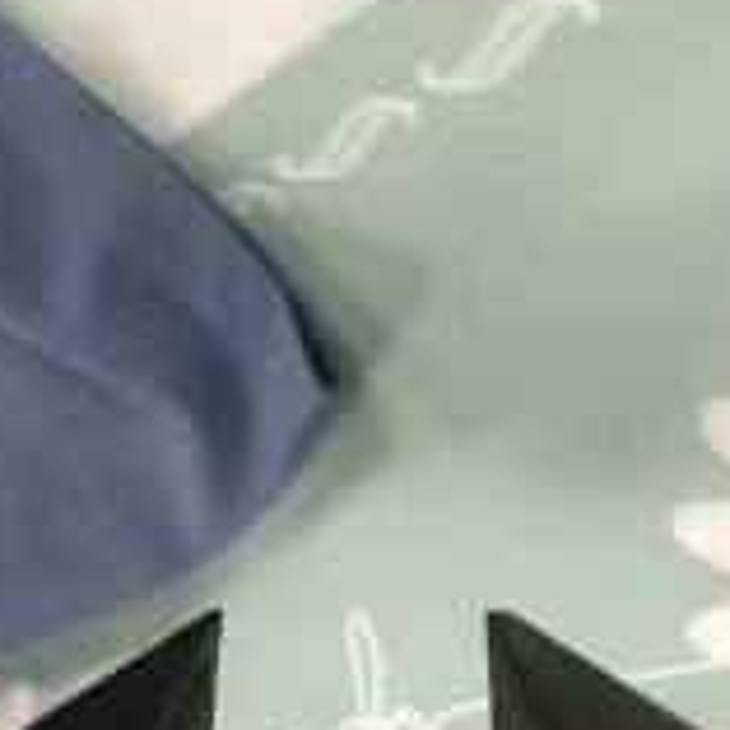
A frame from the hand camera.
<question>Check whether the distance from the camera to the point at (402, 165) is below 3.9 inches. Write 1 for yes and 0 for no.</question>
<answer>0</answer>
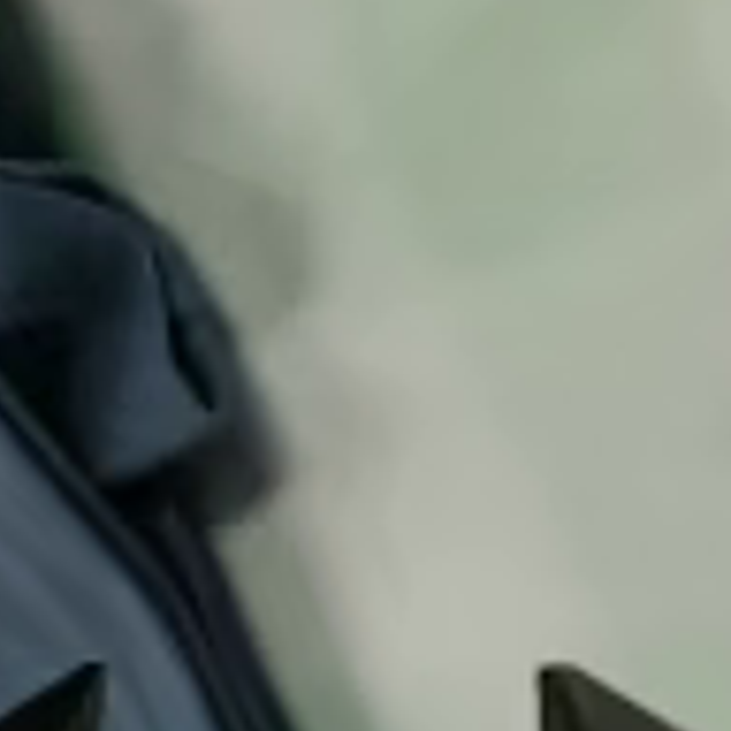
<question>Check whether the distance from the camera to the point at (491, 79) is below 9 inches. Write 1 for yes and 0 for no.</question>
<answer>1</answer>
